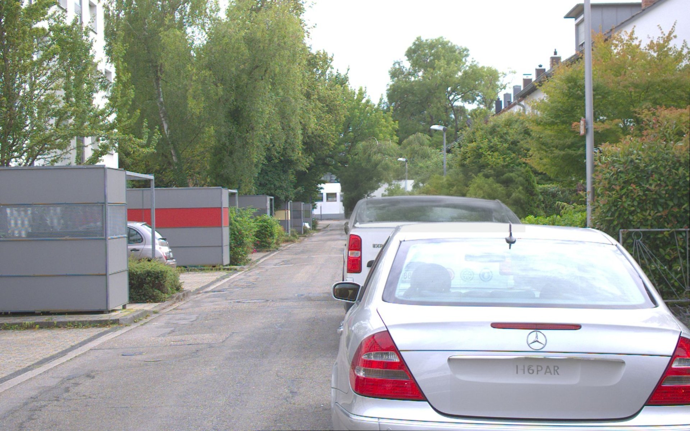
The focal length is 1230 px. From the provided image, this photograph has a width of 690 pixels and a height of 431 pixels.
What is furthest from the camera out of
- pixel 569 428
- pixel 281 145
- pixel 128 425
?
pixel 281 145

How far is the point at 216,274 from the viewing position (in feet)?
107

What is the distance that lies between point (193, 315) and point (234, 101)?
30119mm

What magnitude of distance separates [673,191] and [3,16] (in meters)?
14.0

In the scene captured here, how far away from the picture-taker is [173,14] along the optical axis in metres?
52.1

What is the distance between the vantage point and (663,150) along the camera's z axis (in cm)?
1494

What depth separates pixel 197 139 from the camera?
50819 millimetres

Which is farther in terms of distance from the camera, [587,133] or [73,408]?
[587,133]

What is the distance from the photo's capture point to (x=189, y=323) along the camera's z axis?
18095 millimetres

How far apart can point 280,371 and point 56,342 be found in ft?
17.2

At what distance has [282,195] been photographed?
56.8 meters

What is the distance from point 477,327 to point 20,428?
16.6 ft

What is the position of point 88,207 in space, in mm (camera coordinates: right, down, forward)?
(-3920, -54, 18972)

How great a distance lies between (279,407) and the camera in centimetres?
972

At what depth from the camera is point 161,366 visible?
12635mm

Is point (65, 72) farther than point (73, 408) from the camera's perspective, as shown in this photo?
Yes

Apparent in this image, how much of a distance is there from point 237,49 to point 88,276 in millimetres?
29719

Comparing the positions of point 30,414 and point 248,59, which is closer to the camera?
point 30,414

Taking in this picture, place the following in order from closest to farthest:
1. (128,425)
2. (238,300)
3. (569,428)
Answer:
(569,428)
(128,425)
(238,300)

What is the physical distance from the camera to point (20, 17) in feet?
76.1

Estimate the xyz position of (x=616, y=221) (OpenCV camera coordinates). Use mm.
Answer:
(3294, 117, 14823)

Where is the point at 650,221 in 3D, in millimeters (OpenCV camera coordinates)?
(3661, 119, 14647)

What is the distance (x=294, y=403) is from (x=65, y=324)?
867 centimetres
